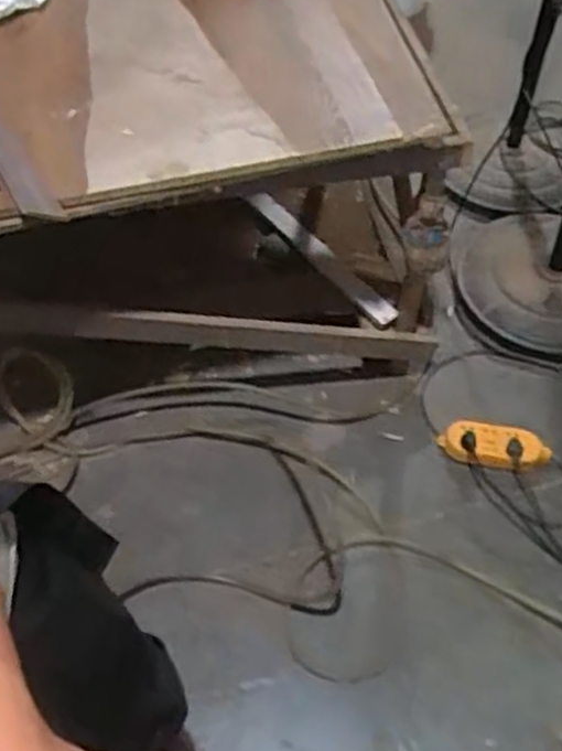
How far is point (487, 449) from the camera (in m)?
1.479
